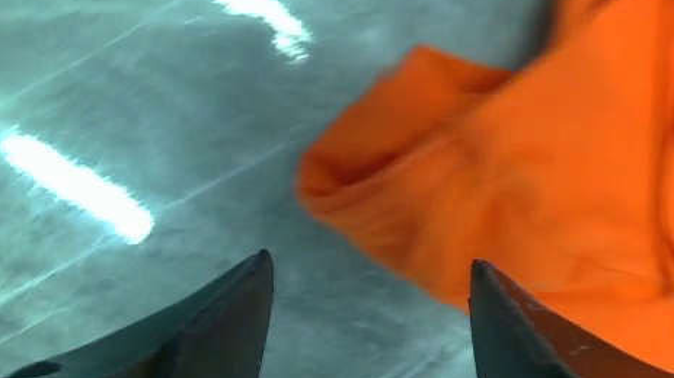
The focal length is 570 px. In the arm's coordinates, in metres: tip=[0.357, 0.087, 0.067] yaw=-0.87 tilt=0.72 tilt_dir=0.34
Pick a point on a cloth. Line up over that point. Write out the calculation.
Cloth: pixel (658, 178)
Going straight down, the gripper lands at: (346, 241)
Error right in the image: about 0.128 m
Error up in the image: about 0.014 m
Image right, in the arm's axes = (cos(yaw), sin(yaw)) = (cos(-0.87), sin(-0.87)) = (0.645, -0.764)
Image up, in the arm's axes = (-sin(yaw), cos(yaw)) = (0.764, 0.645)
Move = error right * image right + error up * image up = 0.128 * (0.645, -0.764) + 0.014 * (0.764, 0.645) = (0.093, -0.089) m
New position = tip + move = (0.357, 0.087) + (0.093, -0.089) = (0.450, -0.002) m
Distance to move = sqrt(0.093^2 + (-0.089)^2) = 0.129 m
Already lined up (within 0.02 m)? 0.129 >= 0.02, so no
